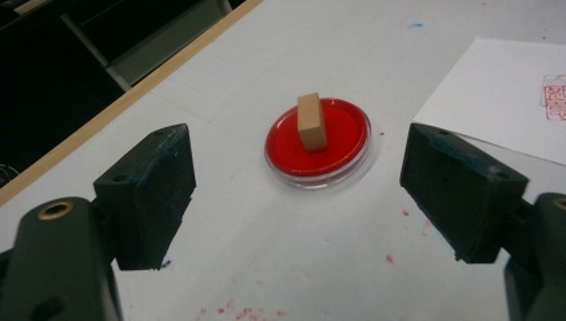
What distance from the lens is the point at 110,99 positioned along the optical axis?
1510mm

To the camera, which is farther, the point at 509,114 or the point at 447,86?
the point at 447,86

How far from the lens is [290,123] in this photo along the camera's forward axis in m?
0.23

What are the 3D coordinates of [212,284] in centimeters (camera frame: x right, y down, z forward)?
(-4.3, 7.6, 17.8)

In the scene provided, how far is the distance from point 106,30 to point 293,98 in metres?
1.52

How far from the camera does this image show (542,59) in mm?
206

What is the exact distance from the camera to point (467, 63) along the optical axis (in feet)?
0.75

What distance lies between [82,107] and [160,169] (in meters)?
1.70

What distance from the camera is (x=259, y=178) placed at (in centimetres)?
22.2

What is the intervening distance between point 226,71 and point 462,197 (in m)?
0.32

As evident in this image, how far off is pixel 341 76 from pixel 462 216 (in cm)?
21.2

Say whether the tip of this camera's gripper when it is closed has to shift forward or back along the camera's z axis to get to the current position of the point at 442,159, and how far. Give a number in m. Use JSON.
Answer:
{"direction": "back", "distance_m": 0.021}

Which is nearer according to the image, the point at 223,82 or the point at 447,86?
the point at 447,86

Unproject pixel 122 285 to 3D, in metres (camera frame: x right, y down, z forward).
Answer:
(-0.111, 0.086, 0.199)

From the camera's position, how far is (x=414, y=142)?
9.9 cm

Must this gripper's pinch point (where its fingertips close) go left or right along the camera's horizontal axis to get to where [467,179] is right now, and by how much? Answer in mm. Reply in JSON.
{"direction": "right", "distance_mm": 45}

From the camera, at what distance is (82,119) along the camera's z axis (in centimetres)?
146.8

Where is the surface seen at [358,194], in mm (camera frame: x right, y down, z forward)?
(48, 22, 186)

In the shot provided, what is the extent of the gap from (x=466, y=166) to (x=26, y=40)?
1.69 meters

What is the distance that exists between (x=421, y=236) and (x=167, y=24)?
5.766ft

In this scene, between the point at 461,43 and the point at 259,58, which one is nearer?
the point at 461,43

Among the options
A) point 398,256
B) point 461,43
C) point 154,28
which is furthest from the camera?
point 154,28

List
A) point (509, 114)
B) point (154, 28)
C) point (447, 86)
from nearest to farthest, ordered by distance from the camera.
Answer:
point (509, 114) → point (447, 86) → point (154, 28)

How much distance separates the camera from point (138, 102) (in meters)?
0.37

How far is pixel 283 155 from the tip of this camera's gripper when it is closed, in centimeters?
10.3

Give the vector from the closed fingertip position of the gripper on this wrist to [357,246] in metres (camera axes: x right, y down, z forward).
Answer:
(0.037, 0.054, 0.058)

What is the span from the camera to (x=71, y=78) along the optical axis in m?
1.37
